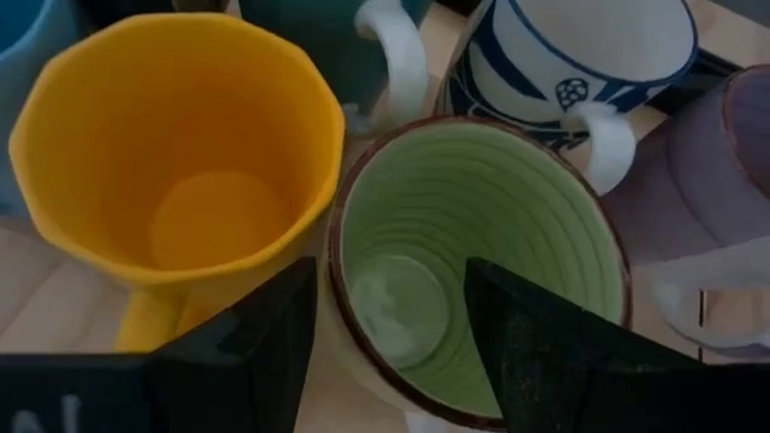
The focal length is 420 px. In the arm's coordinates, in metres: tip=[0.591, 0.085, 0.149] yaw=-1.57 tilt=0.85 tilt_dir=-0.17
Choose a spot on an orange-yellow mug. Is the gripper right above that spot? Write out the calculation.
Orange-yellow mug: at (178, 134)
Spot straight below the gripper: (329, 358)
Offset right in the image ≈ -0.079 m
Offset up in the image ≈ 0.076 m
Image right, in the arm's axes = (cos(yaw), sin(yaw)) = (cos(-1.57), sin(-1.57)) = (0.001, -1.000)
Image up, in the arm's axes = (-sin(yaw), cos(yaw)) = (1.000, 0.001)
Move = offset right × image right + offset up × image up = -0.079 × (0.001, -1.000) + 0.076 × (1.000, 0.001) = (0.076, 0.079) m
New position = tip + move = (0.591, 0.085) + (0.076, 0.079) = (0.667, 0.164) m
Length of the move = √(0.076² + 0.079²) = 0.110 m
Lined up (within 0.02 m)? 0.110 ≥ 0.02, so no
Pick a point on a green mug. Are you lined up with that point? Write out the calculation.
Green mug: at (458, 192)
Spot straight below the gripper: (329, 358)
Offset right in the image ≈ 0.032 m
Offset up in the image ≈ 0.044 m
Image right, in the arm's axes = (cos(yaw), sin(yaw)) = (cos(-1.57), sin(-1.57)) = (0.001, -1.000)
Image up, in the arm's axes = (-sin(yaw), cos(yaw)) = (1.000, 0.001)
Move = offset right × image right + offset up × image up = 0.032 × (0.001, -1.000) + 0.044 × (1.000, 0.001) = (0.044, -0.032) m
New position = tip + move = (0.591, 0.085) + (0.044, -0.032) = (0.635, 0.053) m
Length of the move = √(0.044² + (-0.032)²) = 0.054 m
Lined up (within 0.02 m)? 0.054 ≥ 0.02, so no
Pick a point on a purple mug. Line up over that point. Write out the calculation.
Purple mug: at (688, 204)
Spot straight below the gripper: (329, 358)
Offset right in the image ≈ 0.136 m
Offset up in the image ≈ 0.049 m
Image right, in the arm's axes = (cos(yaw), sin(yaw)) = (cos(-1.57), sin(-1.57)) = (0.001, -1.000)
Image up, in the arm's axes = (-sin(yaw), cos(yaw)) = (1.000, 0.001)
Move = offset right × image right + offset up × image up = 0.136 × (0.001, -1.000) + 0.049 × (1.000, 0.001) = (0.049, -0.136) m
New position = tip + move = (0.591, 0.085) + (0.049, -0.136) = (0.640, -0.051) m
Length of the move = √(0.049² + (-0.136)²) = 0.145 m
Already lined up (within 0.02 m)? 0.145 ≥ 0.02, so no
